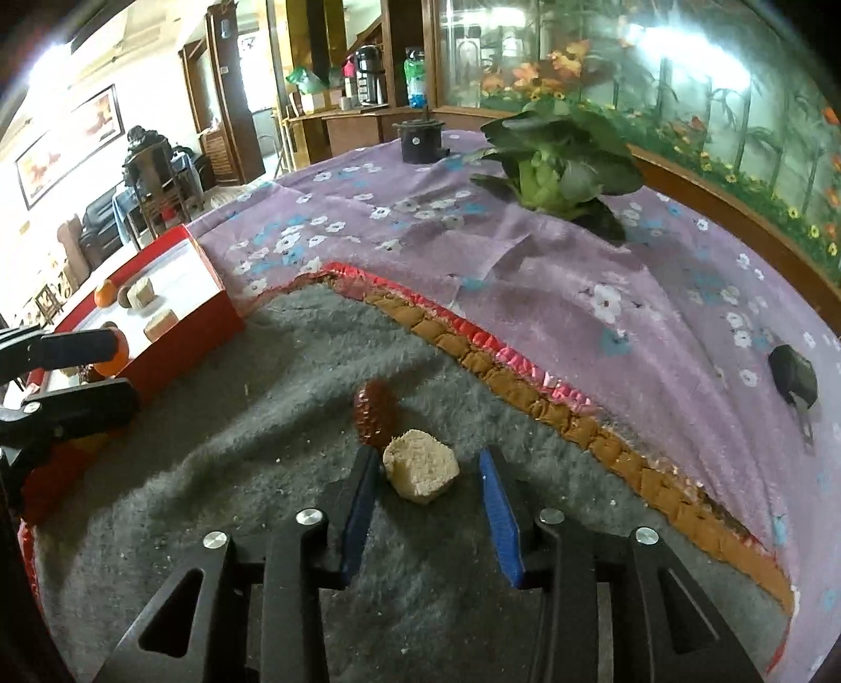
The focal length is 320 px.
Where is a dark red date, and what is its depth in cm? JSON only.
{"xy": [375, 411], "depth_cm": 13.1}
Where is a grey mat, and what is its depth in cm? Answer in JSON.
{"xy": [263, 473], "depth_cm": 12.6}
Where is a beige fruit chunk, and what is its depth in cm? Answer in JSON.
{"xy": [421, 466], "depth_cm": 11.4}
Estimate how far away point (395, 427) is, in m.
0.133
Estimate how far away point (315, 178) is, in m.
0.376
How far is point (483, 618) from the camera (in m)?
0.090
